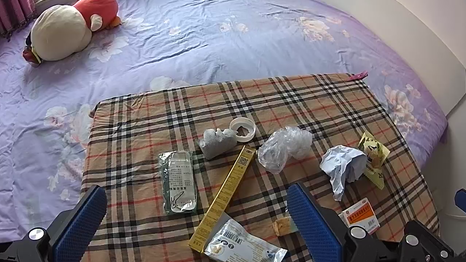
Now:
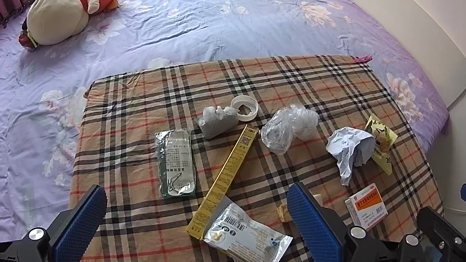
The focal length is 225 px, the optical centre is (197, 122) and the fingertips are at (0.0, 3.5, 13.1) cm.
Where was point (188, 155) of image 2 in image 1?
[190, 175]
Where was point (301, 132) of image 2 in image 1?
[296, 152]
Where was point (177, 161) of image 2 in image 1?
[180, 180]
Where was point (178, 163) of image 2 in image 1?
[180, 182]
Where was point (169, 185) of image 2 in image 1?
[172, 202]
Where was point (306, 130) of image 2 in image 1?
[301, 150]
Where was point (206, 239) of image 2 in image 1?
[207, 252]
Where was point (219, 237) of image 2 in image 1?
[219, 250]
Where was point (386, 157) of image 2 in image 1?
[378, 172]
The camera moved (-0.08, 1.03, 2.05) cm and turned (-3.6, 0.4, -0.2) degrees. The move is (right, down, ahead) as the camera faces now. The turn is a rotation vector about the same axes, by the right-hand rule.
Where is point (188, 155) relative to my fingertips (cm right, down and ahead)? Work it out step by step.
In image 1: (190, 175)
Lens distortion: small
Corrected for the turn = (190, 175) rotated by (3.6, -0.4, 0.2) degrees = (188, 160)
Disparity in y = 160 - 155 = 5 px, too small to triangulate
Depth ≈ 27.2 cm
Right of the camera = (x - centre x) * depth / focal length = (188 - 197) * 27.2 / 225 = -1.1 cm
Down from the camera = (y - centre y) * depth / focal length = (155 - 122) * 27.2 / 225 = 4.0 cm
From the fingertips = (right, down, depth) - fingertips = (-1.1, 4.0, 27.2) - (0.0, 3.5, 13.1) = (-1.1, 0.5, 14.1) cm
Between the fingers? no
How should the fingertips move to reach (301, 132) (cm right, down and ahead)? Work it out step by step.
In image 1: (296, 152)
Lens distortion: small
Corrected for the turn = (296, 152) rotated by (3.6, -0.4, 0.2) degrees = (293, 138)
Disparity in x = 293 - 301 = -8 px, too small to triangulate
Depth ≈ 25.8 cm
Right of the camera ≈ 13.0 cm
Down from the camera ≈ 1.1 cm
From the fingertips = (right, down, depth) - fingertips = (13.0, 1.1, 25.8) - (0.0, 3.5, 13.1) = (13.0, -2.4, 12.7) cm
Between the fingers? no
